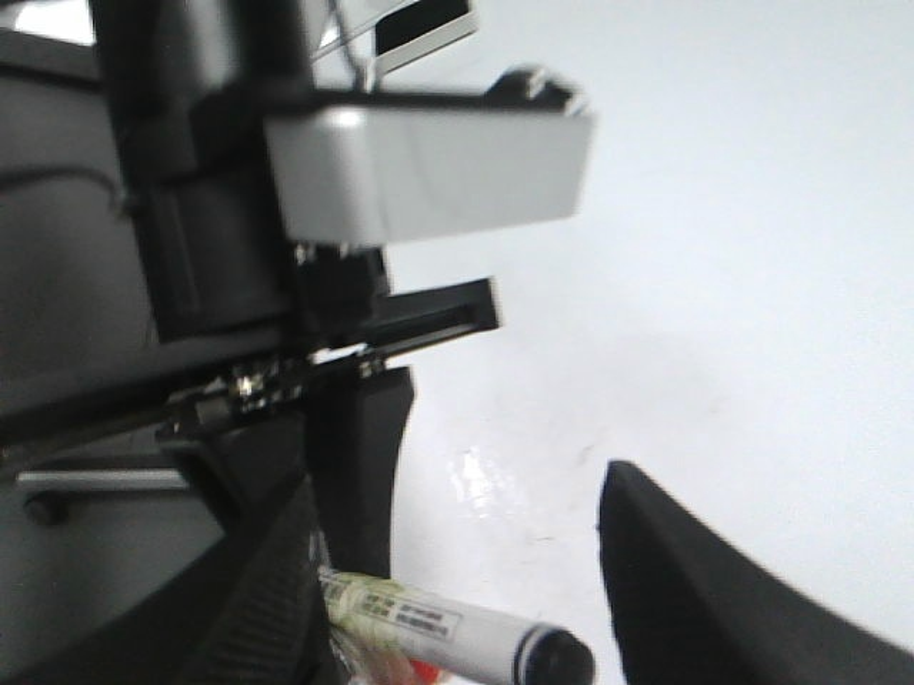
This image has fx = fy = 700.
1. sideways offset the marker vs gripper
0.5 centimetres right
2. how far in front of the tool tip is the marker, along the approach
around 0.5 centimetres
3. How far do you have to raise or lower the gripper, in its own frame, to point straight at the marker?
3.3 centimetres down
